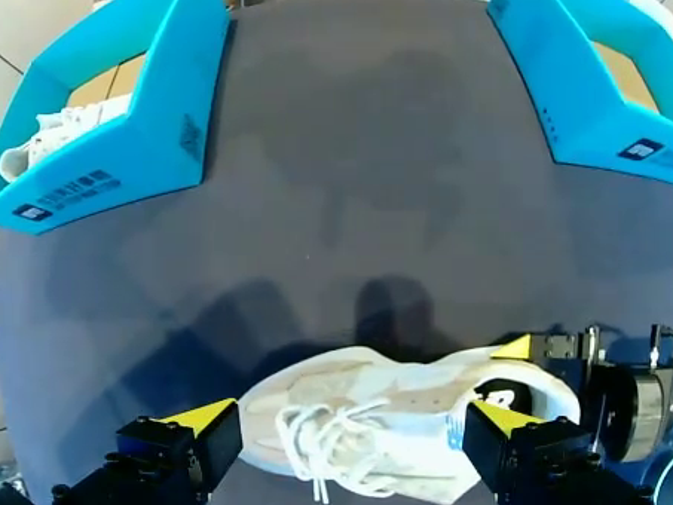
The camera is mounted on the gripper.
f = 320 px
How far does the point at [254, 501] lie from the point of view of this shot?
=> ~25.5 cm.
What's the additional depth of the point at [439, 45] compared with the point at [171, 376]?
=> ~5.5 cm.
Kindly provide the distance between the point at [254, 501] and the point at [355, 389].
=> ~20.3 cm.
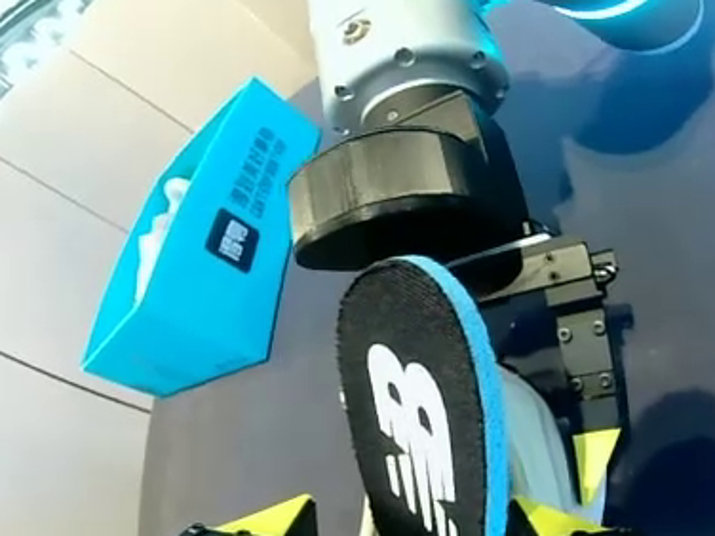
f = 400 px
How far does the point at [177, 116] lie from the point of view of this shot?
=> ~208.2 cm.
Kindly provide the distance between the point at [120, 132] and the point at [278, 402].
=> ~212.0 cm.
